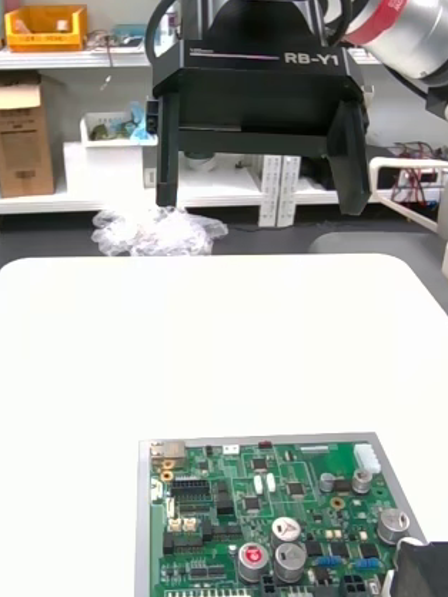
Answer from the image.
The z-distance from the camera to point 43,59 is 2274 mm.
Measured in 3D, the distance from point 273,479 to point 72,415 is 332 mm.
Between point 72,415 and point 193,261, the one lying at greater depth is point 193,261.
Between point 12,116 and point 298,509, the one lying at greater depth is point 12,116.
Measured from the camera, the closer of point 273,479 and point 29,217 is point 273,479.
